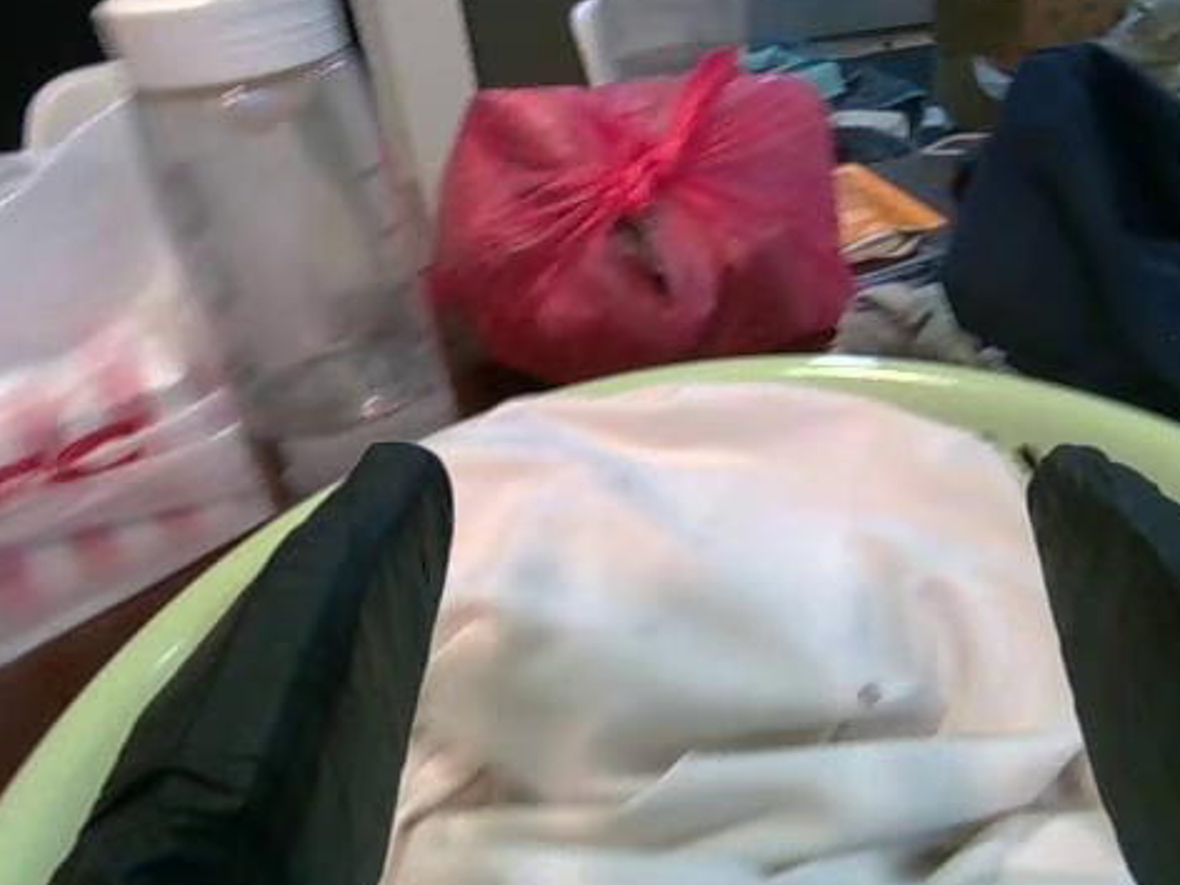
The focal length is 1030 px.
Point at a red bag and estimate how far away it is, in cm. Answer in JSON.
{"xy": [646, 223], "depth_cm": 36.2}
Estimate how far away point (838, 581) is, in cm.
18.6
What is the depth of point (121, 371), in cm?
32.5
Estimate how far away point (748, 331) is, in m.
0.386
